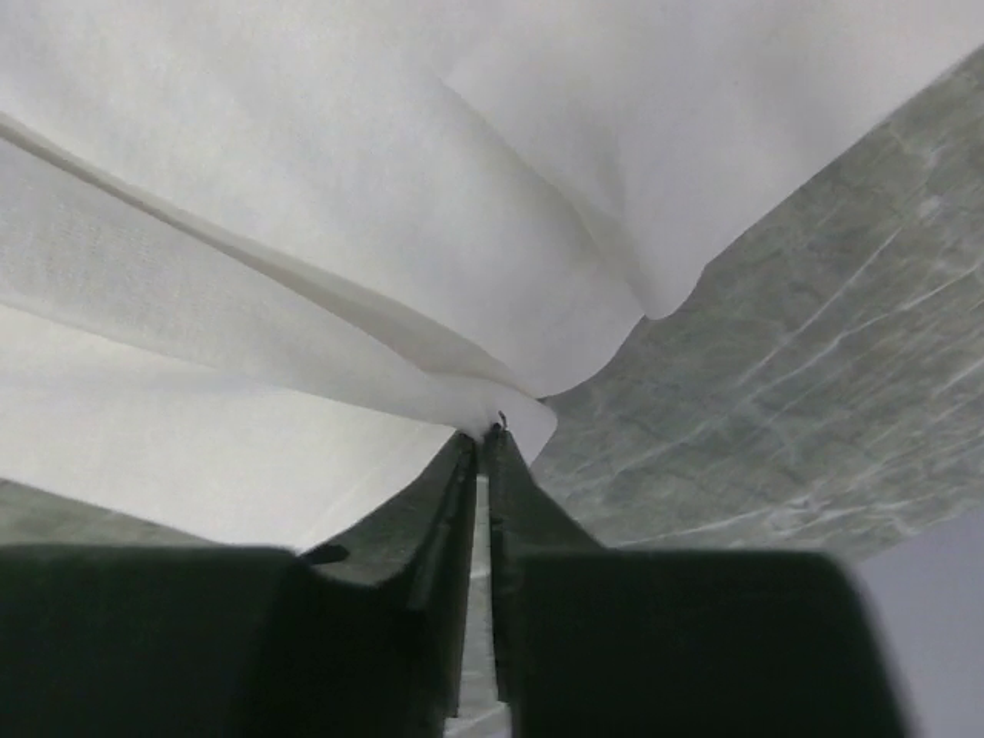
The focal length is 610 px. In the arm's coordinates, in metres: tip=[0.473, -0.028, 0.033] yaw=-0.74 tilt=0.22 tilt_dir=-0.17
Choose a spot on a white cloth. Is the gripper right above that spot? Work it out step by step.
White cloth: at (312, 234)
Where the gripper would land: (476, 410)
Gap right in the picture ≈ -0.030 m
Gap up in the picture ≈ 0.054 m
Picture right, in the arm's axes = (cos(yaw), sin(yaw)) = (cos(-0.74), sin(-0.74)) = (0.738, -0.674)
Picture up, in the arm's axes = (-sin(yaw), cos(yaw)) = (0.674, 0.738)
Move = gap right * picture right + gap up * picture up = -0.030 * (0.738, -0.674) + 0.054 * (0.674, 0.738) = (0.014, 0.060) m
New position = tip + move = (0.473, -0.028) + (0.014, 0.060) = (0.487, 0.032) m
Distance to move = sqrt(0.014^2 + 0.060^2) = 0.062 m
Lined up (within 0.02 m)? 0.062 >= 0.02, so no
